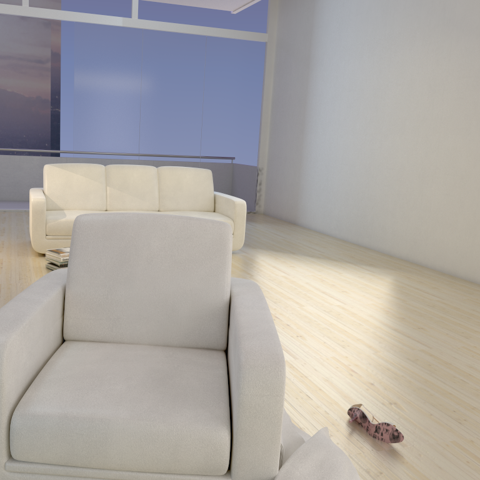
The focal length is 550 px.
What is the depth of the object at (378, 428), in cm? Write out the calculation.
Endpoints: (349, 408), (401, 441)
Real span ≈ 25.5 cm
Span in pixels = √((401 - 349)² + (441 - 408)²) = 62 px
Distance from the camera = focal length · real span / span in pixels = 550 · 25.5 / 62 = 226.2 cm
